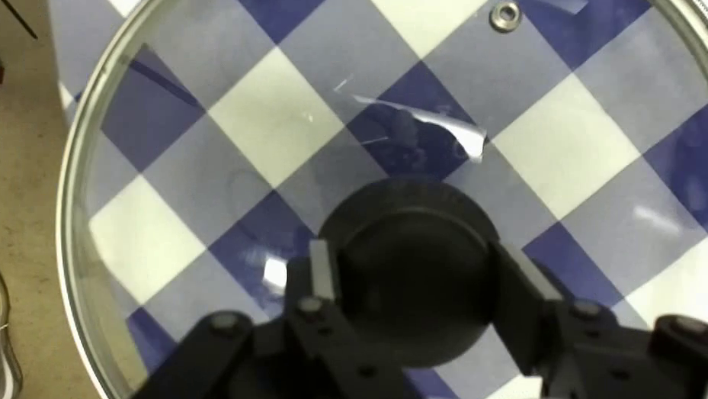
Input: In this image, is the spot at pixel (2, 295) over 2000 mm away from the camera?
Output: no
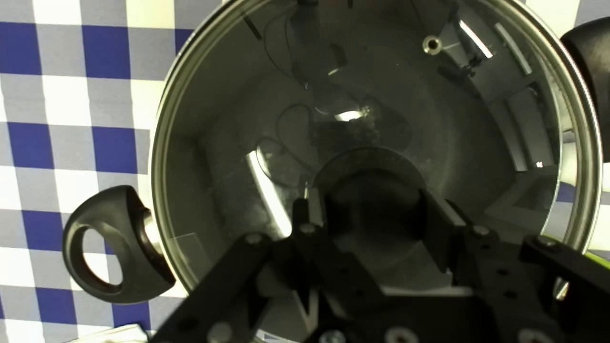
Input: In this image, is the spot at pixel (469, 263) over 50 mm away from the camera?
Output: yes
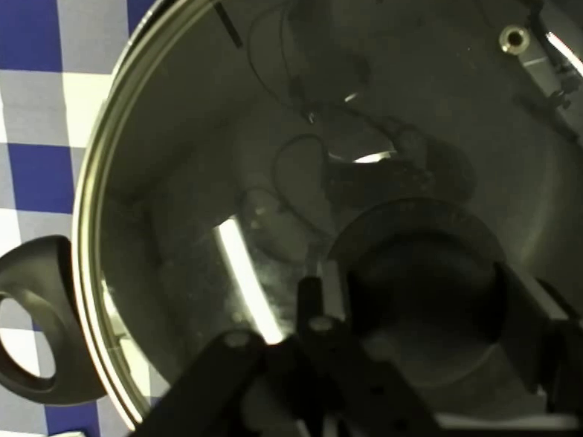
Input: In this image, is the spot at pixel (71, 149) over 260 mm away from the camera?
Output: yes
